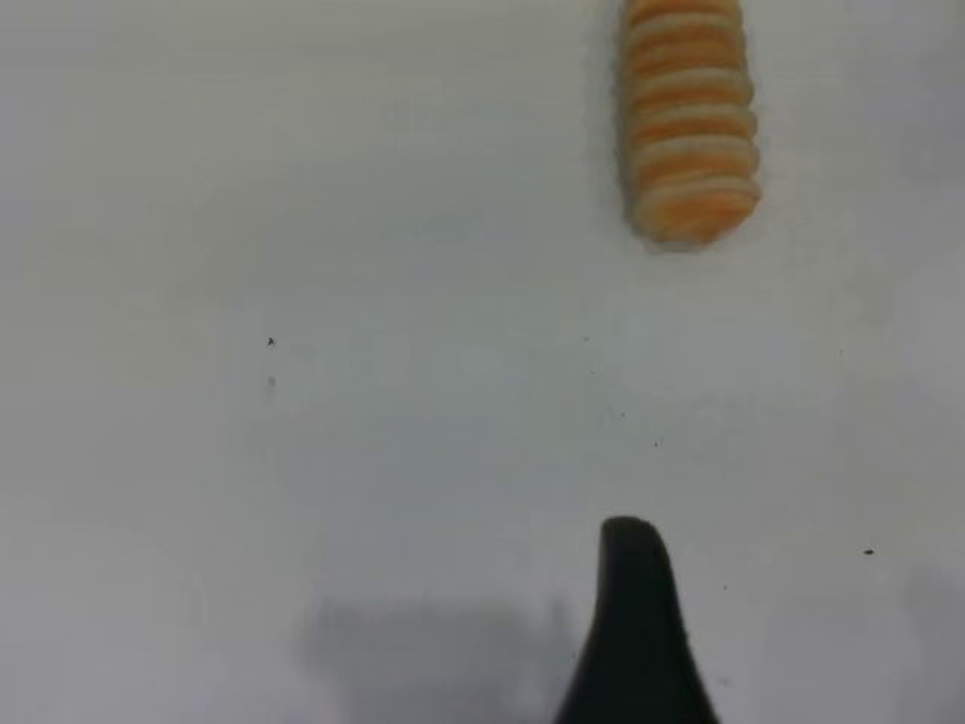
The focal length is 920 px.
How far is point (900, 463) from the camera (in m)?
0.439
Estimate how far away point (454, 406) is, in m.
0.443
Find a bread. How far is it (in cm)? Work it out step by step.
Pixel: (688, 124)
Endpoints: (621, 124), (755, 118)
Span in pixels = √((755 - 621)² + (124 - 118)²) = 134 px
Real span ≈ 6.4 cm
Depth = focal length · real span / span in pixels = 920 · 6.4 / 134 = 43.9 cm
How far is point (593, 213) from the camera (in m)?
0.470
